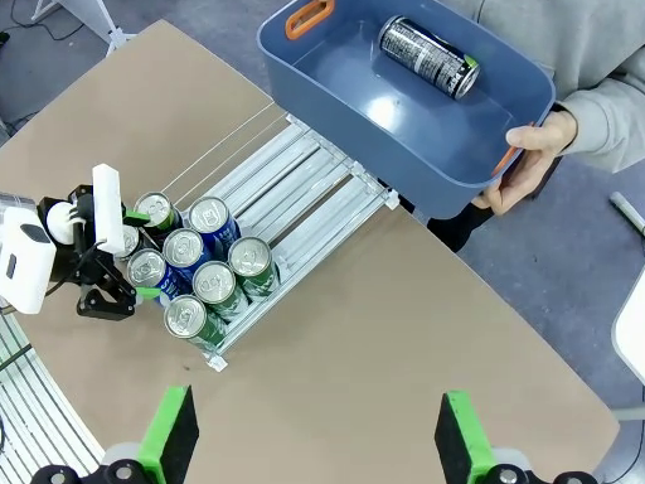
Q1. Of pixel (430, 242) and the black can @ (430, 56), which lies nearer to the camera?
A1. the black can @ (430, 56)

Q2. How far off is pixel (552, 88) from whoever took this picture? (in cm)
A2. roughly 44.1 cm

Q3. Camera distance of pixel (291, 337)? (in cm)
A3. roughly 64.0 cm

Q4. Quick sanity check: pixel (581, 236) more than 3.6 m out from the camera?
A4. no

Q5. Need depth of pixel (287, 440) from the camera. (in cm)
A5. roughly 58.7 cm

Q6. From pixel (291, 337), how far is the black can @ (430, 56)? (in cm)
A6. roughly 42.3 cm

